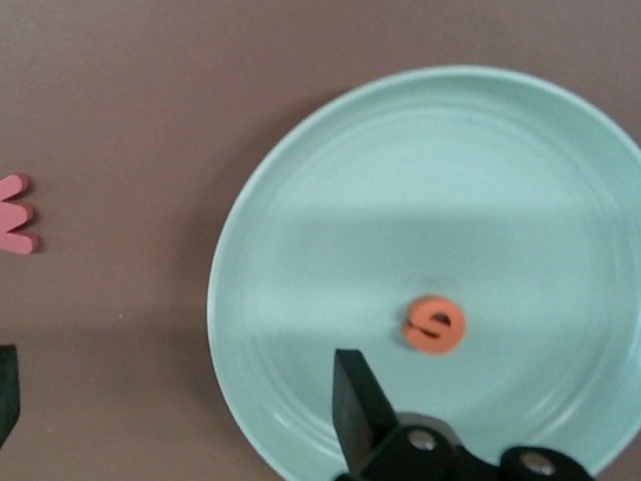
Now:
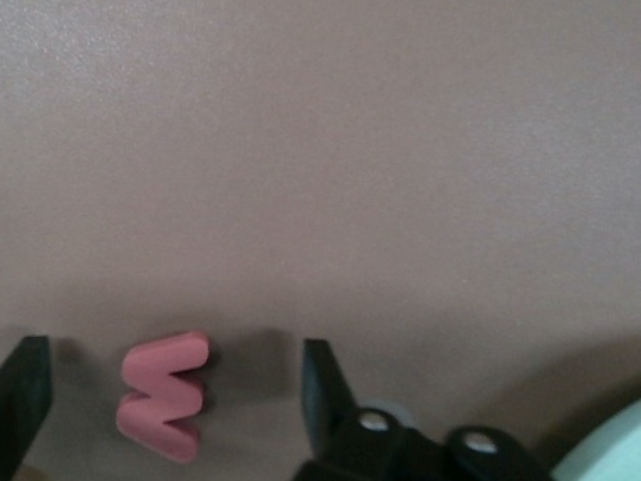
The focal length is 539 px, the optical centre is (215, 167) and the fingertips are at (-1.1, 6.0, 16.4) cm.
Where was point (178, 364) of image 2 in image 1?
[5, 194]
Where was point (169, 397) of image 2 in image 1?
[6, 215]
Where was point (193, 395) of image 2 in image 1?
[21, 211]
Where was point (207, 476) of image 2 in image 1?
[49, 260]
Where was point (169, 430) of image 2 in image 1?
[12, 236]
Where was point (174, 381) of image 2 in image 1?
[6, 205]
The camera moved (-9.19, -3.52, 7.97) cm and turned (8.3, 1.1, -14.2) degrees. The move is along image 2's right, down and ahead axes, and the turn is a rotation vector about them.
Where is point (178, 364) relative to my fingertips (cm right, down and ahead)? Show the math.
Match in image 1: (5, 194)
Lens distortion: small
With the camera's turn undone = (5, 194) rotated by (-8.3, -1.1, 14.2) degrees = (-19, 218)
Disparity in x = -19 − 178 = -197 px
Pixels from centre = -19 − 215 = -234 px
Depth = (focal length × move right − pixels from centre × move ahead) / disparity = (539 × (-9.19) − (-234) × 7.97) / (-197) = (-4953.41 − (-1864.98)) / (-197) = -3088.43 / (-197) = 15.7 cm
Right of the camera = (x − centre x) × depth / focal length = (178 − 215) × 15.7 / 539 = -1.1 cm
Down from the camera = (y − centre y) × depth / focal length = (364 − 167) × 15.7 / 539 = 5.7 cm
From the fingertips = (right, down, depth) − fingertips = (-1.1, 5.7, 15.7) − (-1.1, 6.0, 16.4) = (0.0, -0.3, -0.7) cm
Between the fingers? yes
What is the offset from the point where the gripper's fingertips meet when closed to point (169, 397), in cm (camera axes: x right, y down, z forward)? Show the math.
Match in image 1: (6, 215)
Lens distortion: small
With the camera's turn undone = (6, 215) rotated by (-8.3, -1.1, 14.2) degrees = (-25, 239)
Disparity in x = -25 − 169 = -194 px
Pixels from centre = -25 − 215 = -240 px
Depth = (focal length × move right − pixels from centre × move ahead) / disparity = (539 × (-9.19) − (-240) × 7.97) / (-194) = (-4953.41 − (-1912.8)) / (-194) = -3040.61 / (-194) = 15.7 cm
Right of the camera = (x − centre x) × depth / focal length = (169 − 215) × 15.7 / 539 = -1.3 cm
Down from the camera = (y − centre y) × depth / focal length = (397 − 167) × 15.7 / 539 = 6.7 cm
From the fingertips = (right, down, depth) − fingertips = (-1.3, 6.7, 15.7) − (-1.1, 6.0, 16.4) = (-0.2, 0.7, -0.7) cm
Between the fingers? yes
